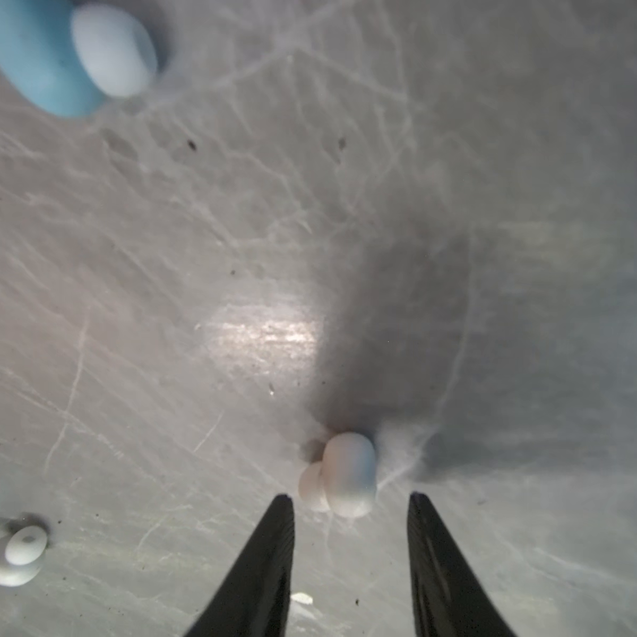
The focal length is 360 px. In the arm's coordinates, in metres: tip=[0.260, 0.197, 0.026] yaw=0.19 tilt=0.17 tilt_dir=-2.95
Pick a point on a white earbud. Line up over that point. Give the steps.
White earbud: at (344, 474)
Going straight down, the gripper lands at: (346, 511)
Gap right in the picture ≈ -0.001 m
Gap up in the picture ≈ 0.011 m
Picture right, in the arm's axes = (cos(yaw), sin(yaw)) = (cos(0.19), sin(0.19)) = (0.982, 0.189)
Picture up, in the arm's axes = (-sin(yaw), cos(yaw)) = (-0.189, 0.982)
Move = gap right · picture right + gap up · picture up = -0.001 · (0.982, 0.189) + 0.011 · (-0.189, 0.982) = (-0.003, 0.011) m
Target = tip + move = (0.260, 0.197) + (-0.003, 0.011) = (0.257, 0.208) m
Length of the move = √((-0.003)² + 0.011²) = 0.011 m
Lined up already (within 0.02 m)? 0.011 < 0.02, so yes
